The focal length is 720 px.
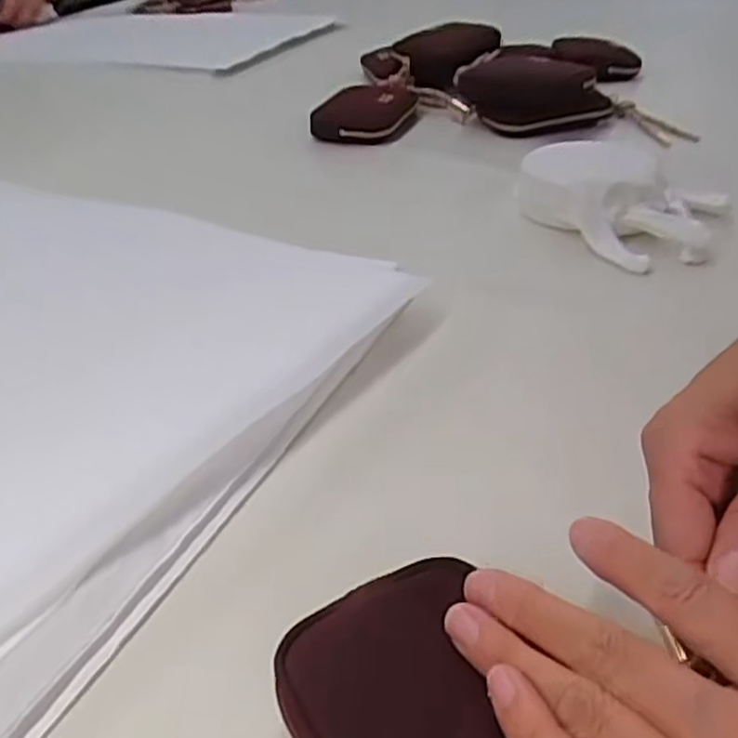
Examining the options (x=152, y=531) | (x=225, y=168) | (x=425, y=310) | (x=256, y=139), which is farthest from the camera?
(x=225, y=168)

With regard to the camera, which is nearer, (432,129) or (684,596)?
(684,596)

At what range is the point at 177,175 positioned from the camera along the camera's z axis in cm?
106.8

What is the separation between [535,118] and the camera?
667mm

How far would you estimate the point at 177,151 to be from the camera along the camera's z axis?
1001mm

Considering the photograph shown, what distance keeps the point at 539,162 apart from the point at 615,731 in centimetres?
45.9

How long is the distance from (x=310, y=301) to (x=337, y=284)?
3.6cm

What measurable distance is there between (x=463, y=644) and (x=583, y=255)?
0.332 m

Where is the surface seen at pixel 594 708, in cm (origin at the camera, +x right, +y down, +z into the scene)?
(5.9, 8.9, 18.7)

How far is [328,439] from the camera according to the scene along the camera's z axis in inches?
13.35

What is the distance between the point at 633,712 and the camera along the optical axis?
183 mm

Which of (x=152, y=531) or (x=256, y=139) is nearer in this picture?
(x=152, y=531)

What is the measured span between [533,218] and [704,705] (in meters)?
0.392

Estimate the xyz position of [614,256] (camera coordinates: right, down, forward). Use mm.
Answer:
(162, -74, 472)

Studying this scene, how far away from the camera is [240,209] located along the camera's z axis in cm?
108.0

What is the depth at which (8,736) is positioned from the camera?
22.0 cm

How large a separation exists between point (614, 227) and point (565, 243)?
0.115 feet

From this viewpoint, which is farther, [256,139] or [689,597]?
[256,139]

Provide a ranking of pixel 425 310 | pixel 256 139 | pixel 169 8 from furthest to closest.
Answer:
pixel 169 8 → pixel 256 139 → pixel 425 310

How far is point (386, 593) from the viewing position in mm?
232

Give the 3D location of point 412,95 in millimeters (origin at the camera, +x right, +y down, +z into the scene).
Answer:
(47, -297, 776)

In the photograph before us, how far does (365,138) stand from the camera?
0.698m

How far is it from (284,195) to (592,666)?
893mm
